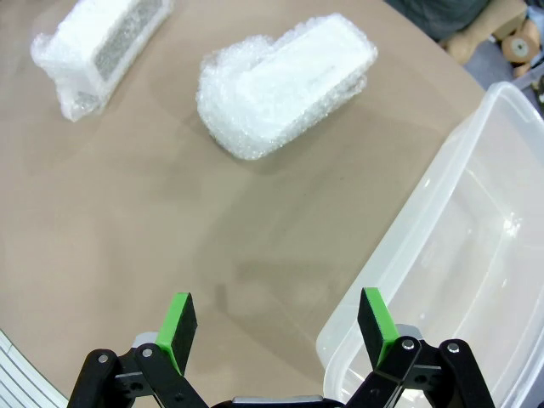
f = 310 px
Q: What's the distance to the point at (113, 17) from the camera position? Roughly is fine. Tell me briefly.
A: Estimated at 8in.
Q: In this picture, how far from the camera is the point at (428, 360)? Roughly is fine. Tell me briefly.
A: Close to 3in.
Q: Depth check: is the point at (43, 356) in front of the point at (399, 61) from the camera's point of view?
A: yes
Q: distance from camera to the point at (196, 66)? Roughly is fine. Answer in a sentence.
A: The point at (196, 66) sits about 11in away.
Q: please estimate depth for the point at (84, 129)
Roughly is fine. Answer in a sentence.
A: The camera is 10in from the point at (84, 129).
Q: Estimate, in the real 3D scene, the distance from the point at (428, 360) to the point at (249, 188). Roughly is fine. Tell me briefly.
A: roughly 8in
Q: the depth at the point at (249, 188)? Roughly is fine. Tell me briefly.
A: Somewhere near 11in.
